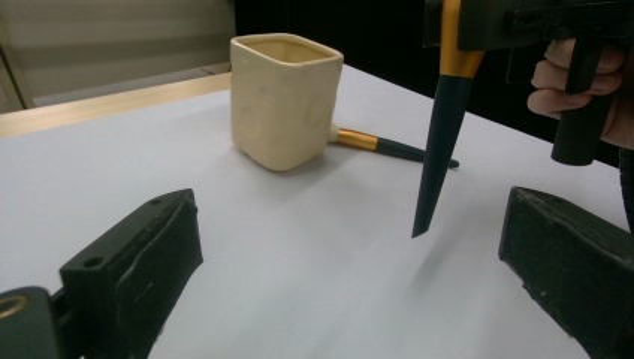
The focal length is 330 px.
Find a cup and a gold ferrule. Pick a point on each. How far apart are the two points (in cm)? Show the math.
Cup: pixel (284, 66), depth ≈ 25.3 cm
Gold ferrule: pixel (458, 62), depth ≈ 15.9 cm
Offset in the image plane ≈ 9.9 cm
Depth offset = 25.3 - 15.9 = 9.4 cm
Distance = √(offset in the image plane² + depth offset²) = √(9.9² + 9.4²) = 13.7 cm
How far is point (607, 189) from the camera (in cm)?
39.1
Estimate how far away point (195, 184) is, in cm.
28.6
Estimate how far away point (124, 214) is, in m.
0.25
